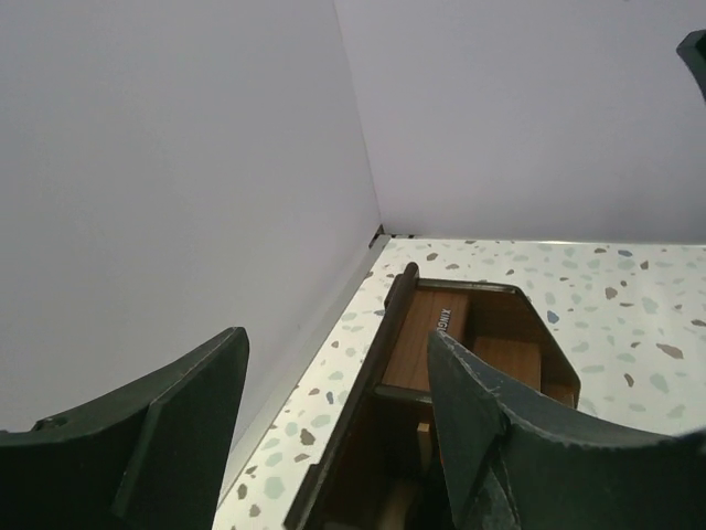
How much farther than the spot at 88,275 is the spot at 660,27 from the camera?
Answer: Looks like 15.3 centimeters.
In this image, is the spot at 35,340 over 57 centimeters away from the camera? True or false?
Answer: False.
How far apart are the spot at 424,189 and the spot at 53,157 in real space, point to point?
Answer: It's about 48.5 centimeters.
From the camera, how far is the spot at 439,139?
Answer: I'd estimate 59.8 centimeters.
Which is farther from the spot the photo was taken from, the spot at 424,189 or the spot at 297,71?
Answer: The spot at 424,189 is farther.
